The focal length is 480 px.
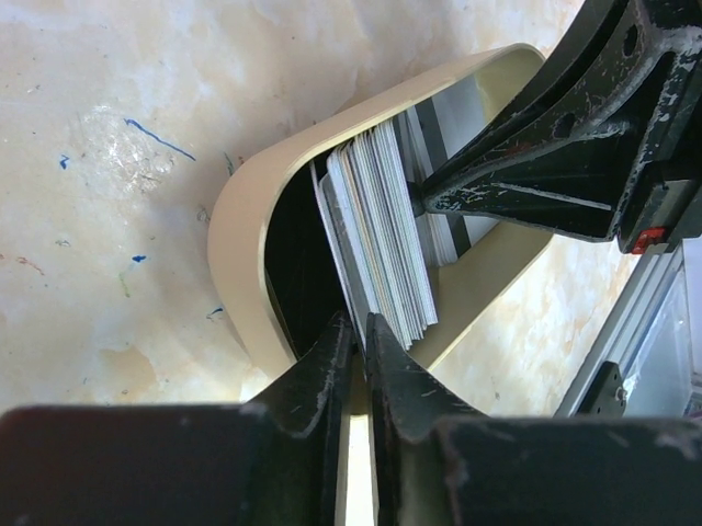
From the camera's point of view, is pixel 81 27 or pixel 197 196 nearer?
pixel 81 27

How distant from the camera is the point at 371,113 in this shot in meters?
0.158

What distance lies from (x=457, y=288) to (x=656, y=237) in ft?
0.287

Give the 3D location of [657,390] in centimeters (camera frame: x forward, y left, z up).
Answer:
(54.0, -35.7, -14.9)

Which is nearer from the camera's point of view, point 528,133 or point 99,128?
point 99,128

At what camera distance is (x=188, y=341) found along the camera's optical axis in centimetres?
16.9

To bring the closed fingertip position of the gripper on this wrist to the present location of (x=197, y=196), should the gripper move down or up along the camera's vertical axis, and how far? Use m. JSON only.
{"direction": "up", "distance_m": 0.042}

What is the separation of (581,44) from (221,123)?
124mm

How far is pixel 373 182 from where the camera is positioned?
17.0cm

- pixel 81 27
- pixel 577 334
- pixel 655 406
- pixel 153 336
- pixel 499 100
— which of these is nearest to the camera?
pixel 81 27

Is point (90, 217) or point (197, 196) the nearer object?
point (90, 217)

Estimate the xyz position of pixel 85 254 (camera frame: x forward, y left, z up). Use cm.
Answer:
(14.4, 8.0, 0.2)

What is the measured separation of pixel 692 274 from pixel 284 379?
2.125 ft

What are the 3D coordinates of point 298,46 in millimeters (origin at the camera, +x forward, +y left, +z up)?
(183, 20, 84)

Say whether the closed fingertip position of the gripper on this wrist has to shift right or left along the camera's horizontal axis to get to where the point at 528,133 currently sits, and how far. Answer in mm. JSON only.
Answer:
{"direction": "right", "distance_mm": 61}

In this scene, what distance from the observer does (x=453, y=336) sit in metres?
0.202

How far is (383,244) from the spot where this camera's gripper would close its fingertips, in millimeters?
39

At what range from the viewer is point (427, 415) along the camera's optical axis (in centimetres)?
7.4

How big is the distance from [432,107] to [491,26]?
81mm

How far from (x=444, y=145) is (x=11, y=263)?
0.594 ft

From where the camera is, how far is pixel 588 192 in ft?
0.595

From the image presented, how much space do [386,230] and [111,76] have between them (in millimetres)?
102

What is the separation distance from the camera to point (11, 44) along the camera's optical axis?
4.96 inches

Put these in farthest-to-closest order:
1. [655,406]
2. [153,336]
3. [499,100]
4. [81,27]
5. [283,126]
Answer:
[655,406]
[499,100]
[283,126]
[153,336]
[81,27]

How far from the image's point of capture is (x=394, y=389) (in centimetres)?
8.6

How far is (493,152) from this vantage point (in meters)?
0.184

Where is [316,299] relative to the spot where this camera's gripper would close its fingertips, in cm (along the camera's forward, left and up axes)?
(3.8, 1.6, 0.5)
